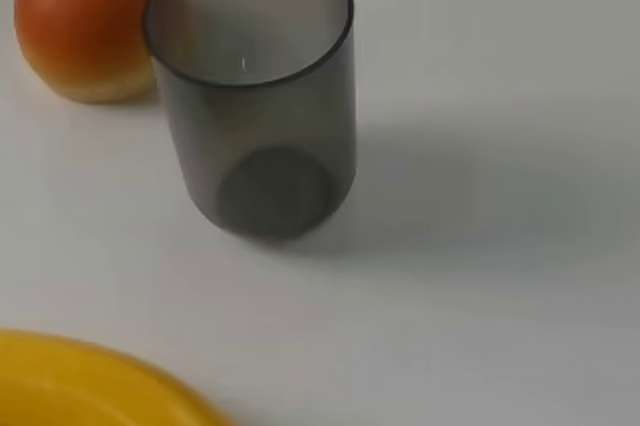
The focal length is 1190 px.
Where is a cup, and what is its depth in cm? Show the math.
Pixel: (245, 20)
Edges: (159, 91), (351, 88)
Apparent size = √((351 - 159)² + (91 - 88)²) = 192 px
True size ≈ 6.4 cm
Depth = focal length × true size / apparent size = 1190 × 6.4 / 192 = 39.7 cm
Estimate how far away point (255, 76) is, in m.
0.447
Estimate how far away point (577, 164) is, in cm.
47.1
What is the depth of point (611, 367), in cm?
41.2
